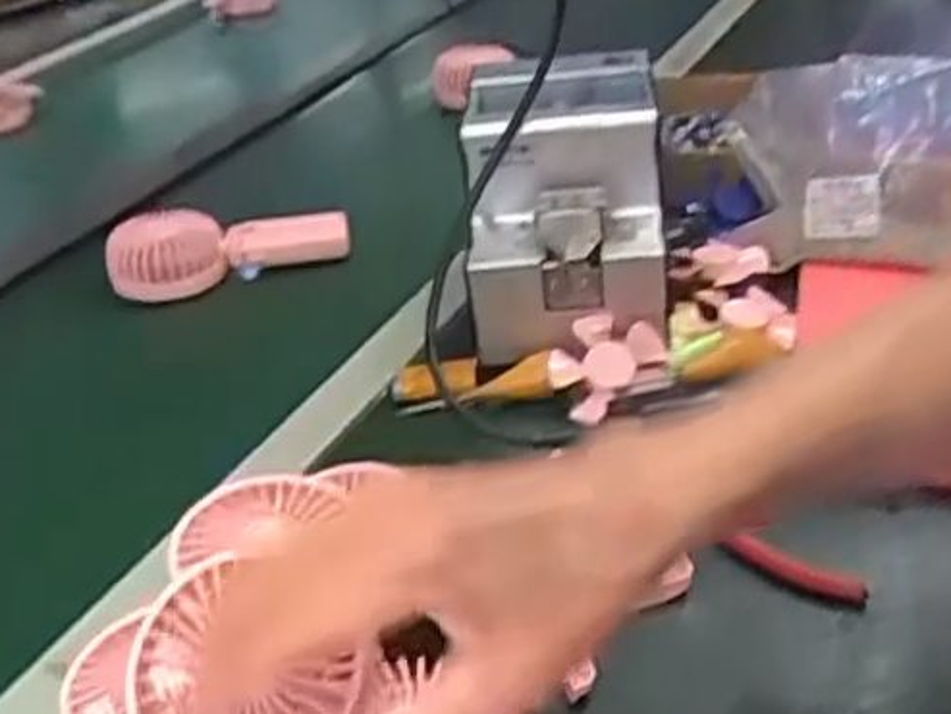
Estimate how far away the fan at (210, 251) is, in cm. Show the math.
Opposite edges: (105, 267), (349, 225)
Actual span ~ 19.5 cm
Apparent span = sqrt((349 - 105)**2 + (267 - 225)**2) = 248 px
Focal length ~ 1140 px
Distance = focal length * actual span / apparent span = 1140 * 19.5 / 248 = 89.6 cm
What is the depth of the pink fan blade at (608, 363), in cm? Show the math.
Opposite edges: (568, 415), (666, 342)
Actual span ~ 7.5 cm
Apparent span = sqrt((666 - 568)**2 + (415 - 342)**2) = 122 px
Distance = focal length * actual span / apparent span = 1140 * 7.5 / 122 = 70.1 cm
